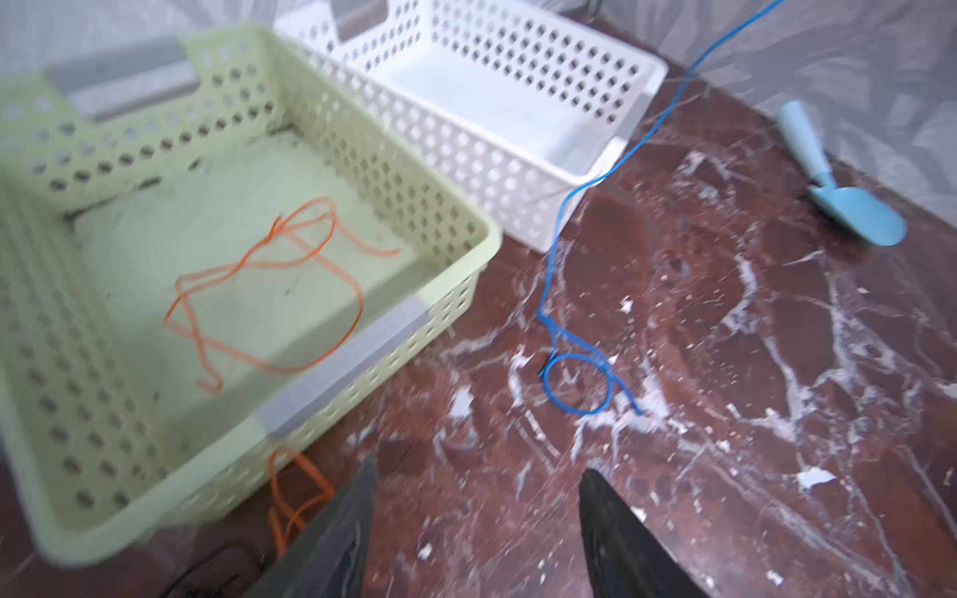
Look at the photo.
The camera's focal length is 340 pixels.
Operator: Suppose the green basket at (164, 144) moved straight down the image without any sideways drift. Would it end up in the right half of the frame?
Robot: no
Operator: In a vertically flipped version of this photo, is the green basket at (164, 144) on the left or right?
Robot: left
